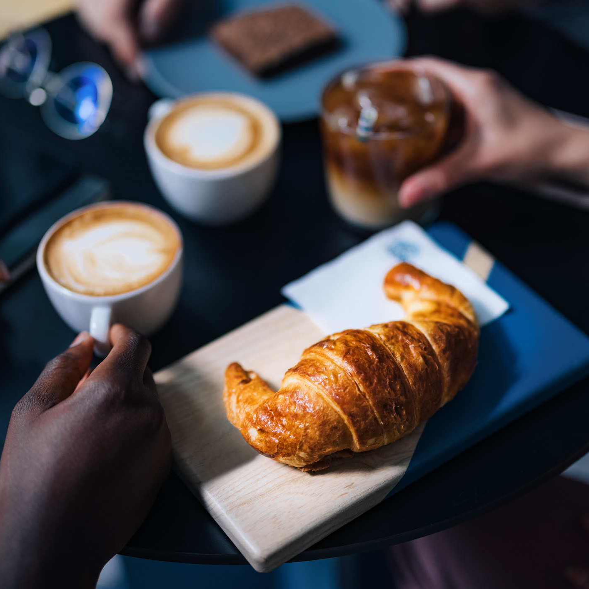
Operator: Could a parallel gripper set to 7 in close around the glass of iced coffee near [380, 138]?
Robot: Yes
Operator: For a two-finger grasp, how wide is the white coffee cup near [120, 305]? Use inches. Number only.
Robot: 3.4
